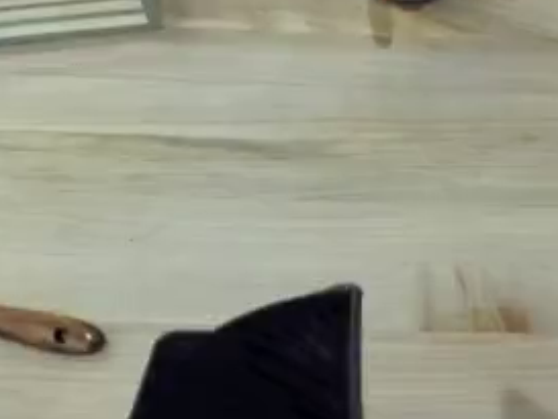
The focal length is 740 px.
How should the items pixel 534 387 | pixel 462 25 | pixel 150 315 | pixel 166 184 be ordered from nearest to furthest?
pixel 534 387, pixel 150 315, pixel 166 184, pixel 462 25

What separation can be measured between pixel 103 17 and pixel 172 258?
197mm

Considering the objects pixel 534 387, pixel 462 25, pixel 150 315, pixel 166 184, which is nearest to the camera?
pixel 534 387

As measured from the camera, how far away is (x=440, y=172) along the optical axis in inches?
20.84

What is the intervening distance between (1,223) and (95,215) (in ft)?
0.207

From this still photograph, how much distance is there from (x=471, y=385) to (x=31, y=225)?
318 millimetres

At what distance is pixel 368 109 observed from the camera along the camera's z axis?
55.2cm

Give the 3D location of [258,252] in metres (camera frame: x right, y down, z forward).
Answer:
(-0.013, 0.030, 0.516)

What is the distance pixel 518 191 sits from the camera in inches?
20.46

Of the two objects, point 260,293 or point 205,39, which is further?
point 205,39

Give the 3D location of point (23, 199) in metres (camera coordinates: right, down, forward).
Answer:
(-0.176, -0.006, 0.543)

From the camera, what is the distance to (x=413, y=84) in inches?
21.93

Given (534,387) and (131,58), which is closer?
(534,387)

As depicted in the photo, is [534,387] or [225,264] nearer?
[534,387]

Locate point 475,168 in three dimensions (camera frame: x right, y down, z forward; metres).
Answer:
(0.142, -0.030, 0.529)

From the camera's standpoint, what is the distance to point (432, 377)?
47.6 centimetres

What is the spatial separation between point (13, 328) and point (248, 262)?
6.03 inches

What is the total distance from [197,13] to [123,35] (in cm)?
5.8

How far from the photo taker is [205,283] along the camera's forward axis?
0.511 metres

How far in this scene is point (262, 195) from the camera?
1.746ft

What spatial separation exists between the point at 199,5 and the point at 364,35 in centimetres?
13.0

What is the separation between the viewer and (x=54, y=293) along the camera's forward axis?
515 mm

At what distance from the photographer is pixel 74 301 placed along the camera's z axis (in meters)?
0.512
